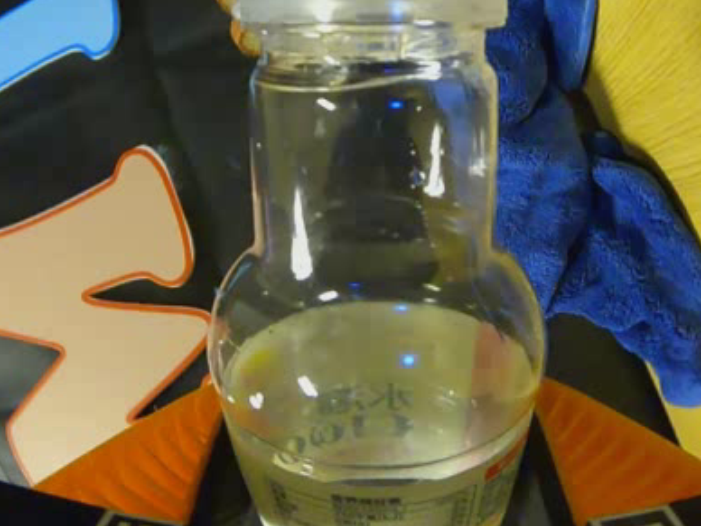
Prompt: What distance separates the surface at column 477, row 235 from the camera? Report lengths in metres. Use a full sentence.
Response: In this image, the depth of the surface at column 477, row 235 is roughly 0.09m.

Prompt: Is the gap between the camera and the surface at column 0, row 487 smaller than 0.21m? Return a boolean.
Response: True

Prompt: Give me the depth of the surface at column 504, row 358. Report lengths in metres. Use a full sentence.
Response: The z-distance from the camera to the surface at column 504, row 358 is 0.09m.

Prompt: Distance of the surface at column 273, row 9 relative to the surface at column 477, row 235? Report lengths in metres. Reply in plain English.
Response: Straight-line distance, the surface at column 477, row 235 to the surface at column 273, row 9: 0.05m.

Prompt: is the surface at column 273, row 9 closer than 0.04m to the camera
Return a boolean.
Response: False

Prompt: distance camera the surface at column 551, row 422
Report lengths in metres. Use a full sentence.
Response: The camera is separated from the surface at column 551, row 422 by 0.12m.

